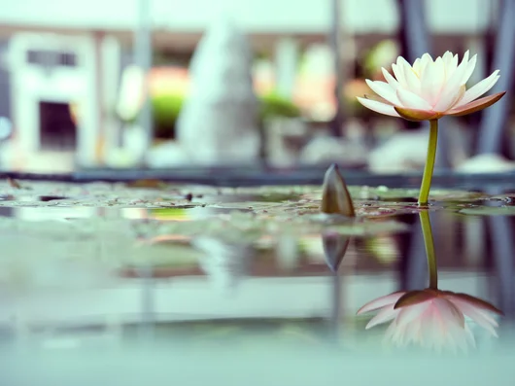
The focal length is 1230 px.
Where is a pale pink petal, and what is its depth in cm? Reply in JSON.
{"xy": [452, 87], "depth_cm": 104.8}
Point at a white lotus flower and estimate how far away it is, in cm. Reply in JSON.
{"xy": [430, 88], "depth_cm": 105.3}
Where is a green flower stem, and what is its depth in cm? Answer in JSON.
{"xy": [429, 164], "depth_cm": 112.1}
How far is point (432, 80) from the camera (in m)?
1.044
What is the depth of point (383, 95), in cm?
106.2
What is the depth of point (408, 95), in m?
1.043
